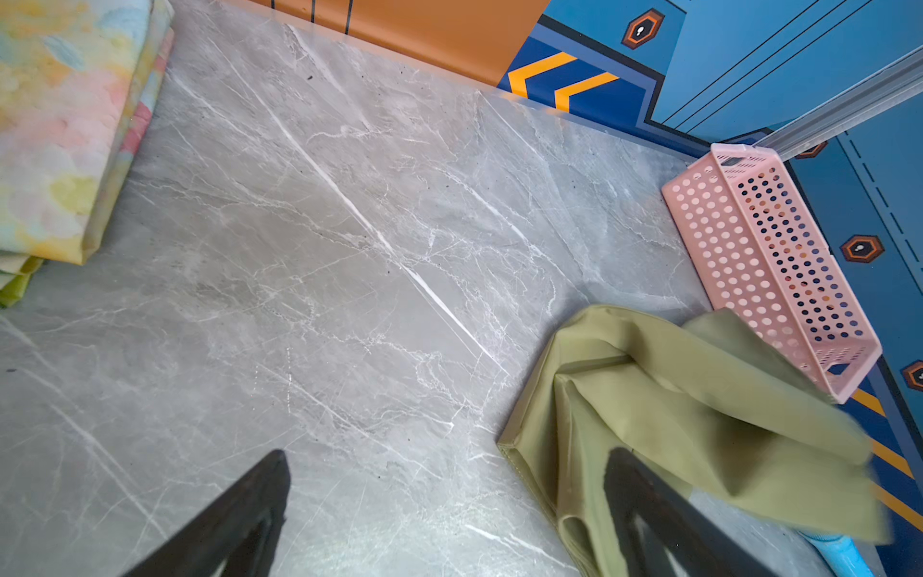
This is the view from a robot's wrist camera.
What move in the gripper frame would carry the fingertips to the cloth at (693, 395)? Right 23.6 cm, down 14.5 cm and forward 17.2 cm
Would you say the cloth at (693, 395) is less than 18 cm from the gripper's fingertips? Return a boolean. False
